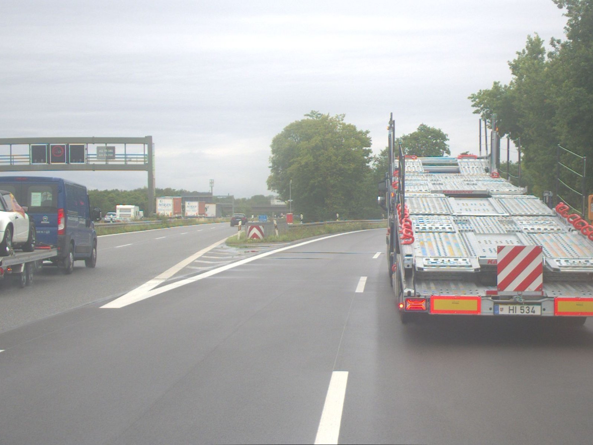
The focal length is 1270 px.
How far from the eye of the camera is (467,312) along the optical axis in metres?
13.3

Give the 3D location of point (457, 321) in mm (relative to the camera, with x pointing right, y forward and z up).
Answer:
(1695, 13331, -1035)

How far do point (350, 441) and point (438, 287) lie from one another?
6285mm

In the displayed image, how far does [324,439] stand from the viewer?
339 inches

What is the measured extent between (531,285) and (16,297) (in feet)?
37.4

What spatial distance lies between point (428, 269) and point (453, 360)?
3.88ft

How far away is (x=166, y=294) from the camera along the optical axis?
23.1 metres

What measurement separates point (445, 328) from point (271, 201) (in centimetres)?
5920

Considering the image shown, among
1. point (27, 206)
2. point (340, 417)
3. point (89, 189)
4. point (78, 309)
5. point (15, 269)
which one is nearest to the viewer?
point (340, 417)

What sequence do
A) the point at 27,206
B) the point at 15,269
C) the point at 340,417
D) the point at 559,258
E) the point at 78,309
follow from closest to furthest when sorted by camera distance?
1. the point at 340,417
2. the point at 559,258
3. the point at 78,309
4. the point at 15,269
5. the point at 27,206

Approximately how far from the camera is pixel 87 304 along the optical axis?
812 inches

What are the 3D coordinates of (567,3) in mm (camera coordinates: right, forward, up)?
(12242, 57245, 9843)

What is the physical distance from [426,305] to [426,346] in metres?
0.44

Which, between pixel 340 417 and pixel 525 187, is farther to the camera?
pixel 525 187

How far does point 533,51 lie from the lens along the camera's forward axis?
79373mm

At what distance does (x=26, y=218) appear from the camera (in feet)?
81.3

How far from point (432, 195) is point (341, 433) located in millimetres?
13609

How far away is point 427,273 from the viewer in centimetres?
1358

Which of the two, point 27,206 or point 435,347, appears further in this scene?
point 27,206

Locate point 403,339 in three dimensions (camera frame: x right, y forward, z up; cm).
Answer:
(113, 1339, -122)

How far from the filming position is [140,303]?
20.8m

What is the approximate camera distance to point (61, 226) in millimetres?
27755
